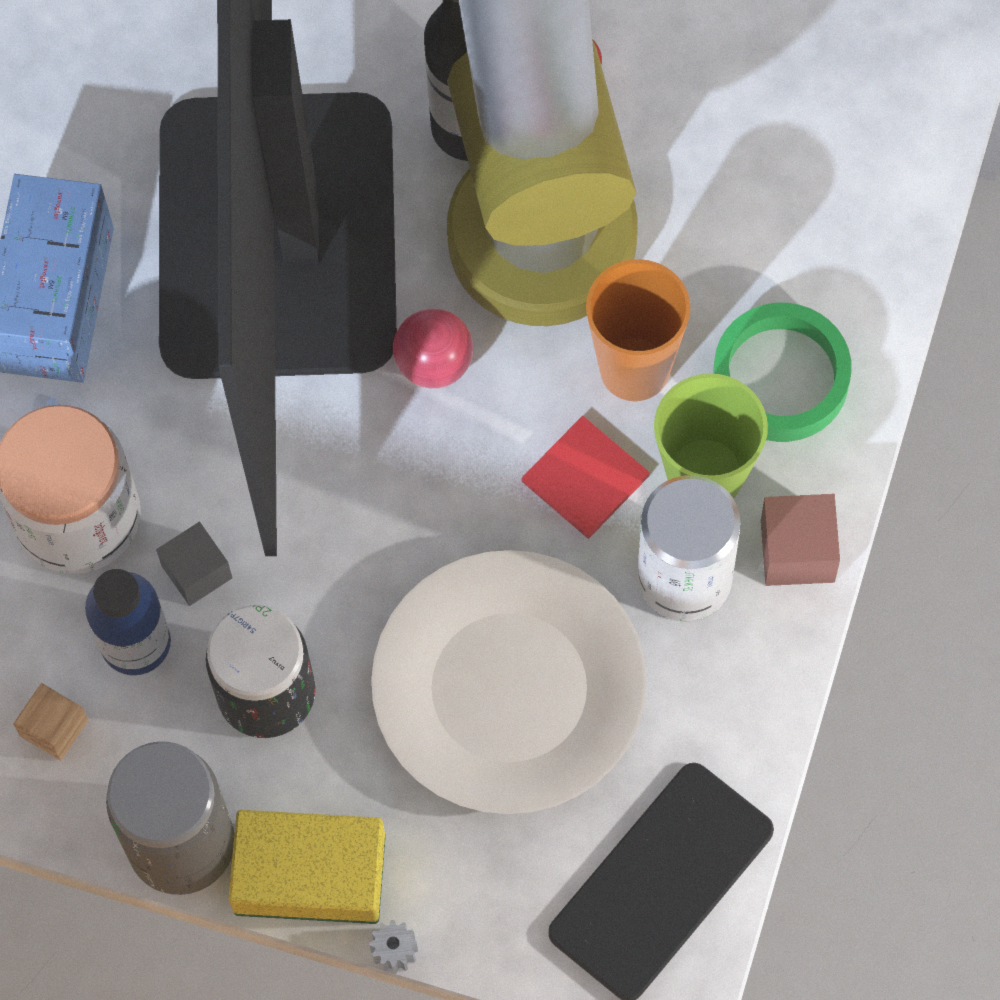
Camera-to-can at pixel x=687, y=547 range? 2.29 m
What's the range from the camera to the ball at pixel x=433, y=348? 2.41 m
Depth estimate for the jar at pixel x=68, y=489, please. 2.32 m
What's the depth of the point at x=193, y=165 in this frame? 2.51 m
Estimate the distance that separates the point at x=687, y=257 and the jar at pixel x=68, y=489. 0.49 m
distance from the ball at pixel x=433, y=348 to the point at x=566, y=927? 0.41 m
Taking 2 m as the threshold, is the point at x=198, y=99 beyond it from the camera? yes
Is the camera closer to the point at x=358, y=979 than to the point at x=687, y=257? no
